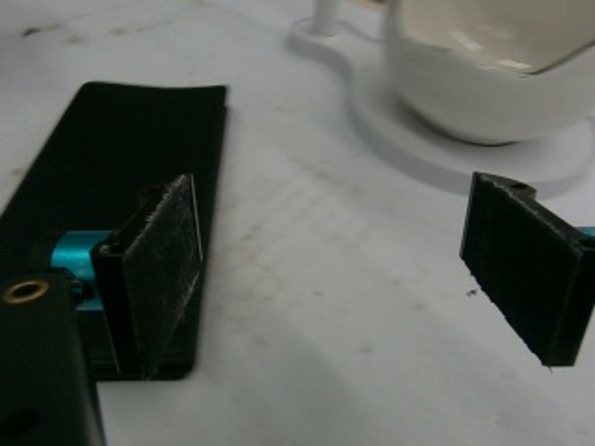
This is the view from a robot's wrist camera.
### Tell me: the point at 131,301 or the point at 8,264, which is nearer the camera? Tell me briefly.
That's the point at 131,301.

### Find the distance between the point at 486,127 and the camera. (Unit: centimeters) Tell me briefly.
The camera is 21.5 centimetres from the point at 486,127.

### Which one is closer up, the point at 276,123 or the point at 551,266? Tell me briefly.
It looks like the point at 551,266 is nearer.

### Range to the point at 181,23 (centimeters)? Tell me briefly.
It's 37.4 centimetres away.

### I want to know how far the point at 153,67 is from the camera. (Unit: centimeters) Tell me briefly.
It's 31.2 centimetres away.

